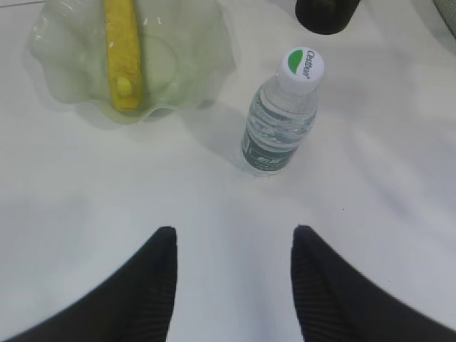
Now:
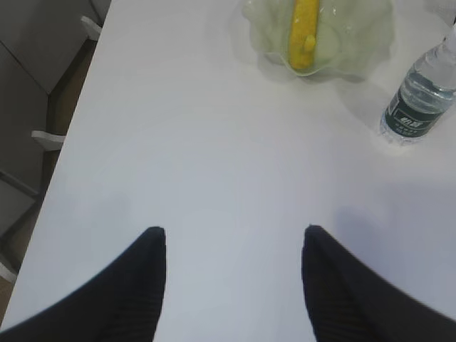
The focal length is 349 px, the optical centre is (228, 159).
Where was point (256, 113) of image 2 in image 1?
[89, 179]
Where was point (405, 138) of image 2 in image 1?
[268, 172]
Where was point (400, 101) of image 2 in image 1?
[251, 141]
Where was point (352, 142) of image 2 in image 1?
[214, 187]
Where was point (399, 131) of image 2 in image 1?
[260, 168]
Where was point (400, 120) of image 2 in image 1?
[257, 159]
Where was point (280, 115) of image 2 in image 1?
[121, 173]
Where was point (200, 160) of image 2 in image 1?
[22, 270]
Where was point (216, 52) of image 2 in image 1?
[15, 102]
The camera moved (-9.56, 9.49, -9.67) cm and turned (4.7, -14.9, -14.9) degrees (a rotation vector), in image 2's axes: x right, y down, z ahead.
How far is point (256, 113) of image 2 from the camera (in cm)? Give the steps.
Match in image 1: (89, 179)
Lens distortion: small
Corrected for the turn = (89, 179) rotated by (-4.7, 14.9, 14.9) degrees = (181, 183)
Parallax in x = 181 - 256 = -75 px
Pixels from centre = 181 - 228 = -47 px
Depth = (focal length · move right - pixels from centre · move ahead) / parallax = (349 · (-9.56) - (-47) · (-9.67)) / (-75) = (-3336.44 - 454.49) / (-75) = -3790.93 / (-75) = 50.5 cm
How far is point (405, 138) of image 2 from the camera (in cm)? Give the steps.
Match in image 1: (268, 172)
Lens distortion: small
Corrected for the turn = (268, 172) rotated by (-4.7, 14.9, 14.9) degrees = (356, 225)
Parallax in y = 225 - 138 = 87 px
Pixels from centre = 225 - 159 = 66 px
Depth = (focal length · move down - pixels from centre · move ahead) / parallax = (349 · 9.49 - 66 · (-9.67)) / 87 = (3312.01 - (-638.22)) / 87 = 3950.23 / 87 = 45.4 cm
